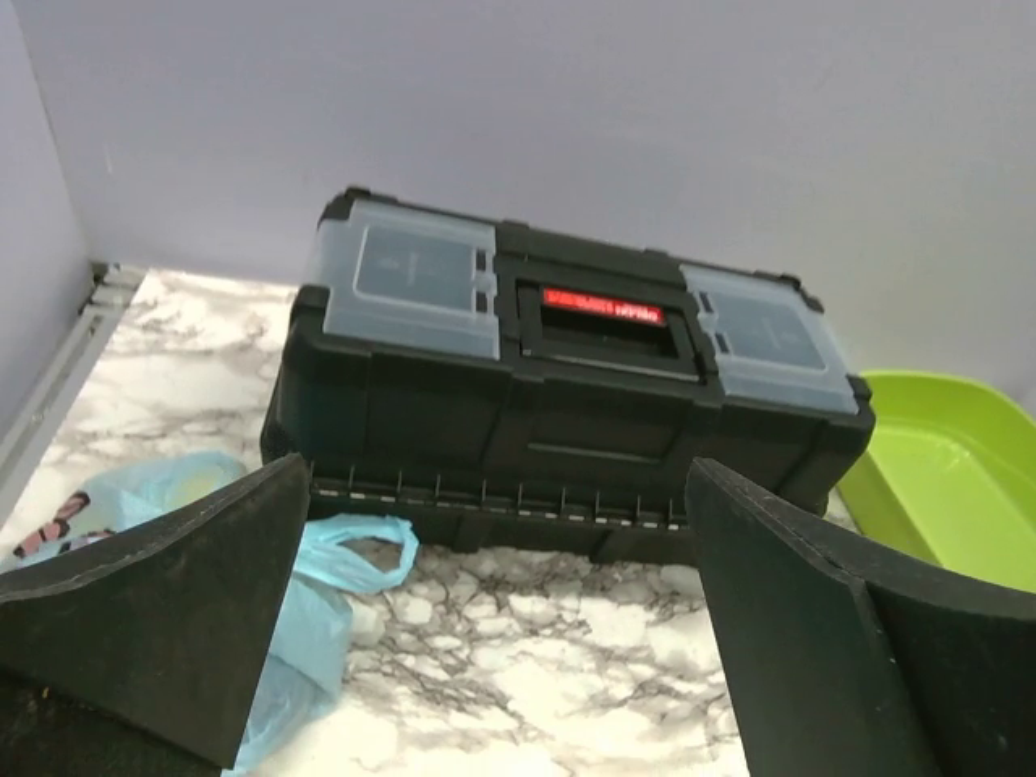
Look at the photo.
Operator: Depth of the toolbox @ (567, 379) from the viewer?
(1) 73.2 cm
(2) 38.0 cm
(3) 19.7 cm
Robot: (2)
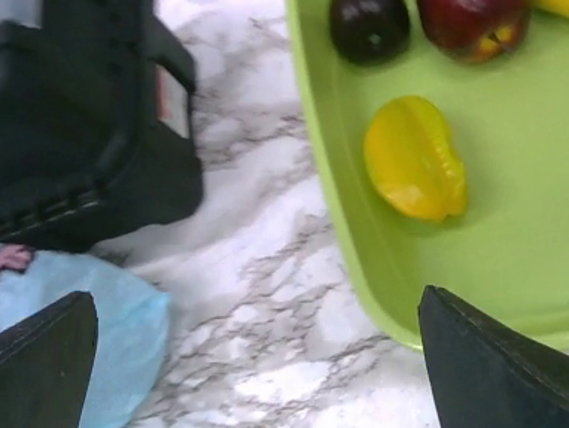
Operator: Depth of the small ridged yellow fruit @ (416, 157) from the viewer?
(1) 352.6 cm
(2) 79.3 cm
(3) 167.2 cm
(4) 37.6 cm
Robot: (4)
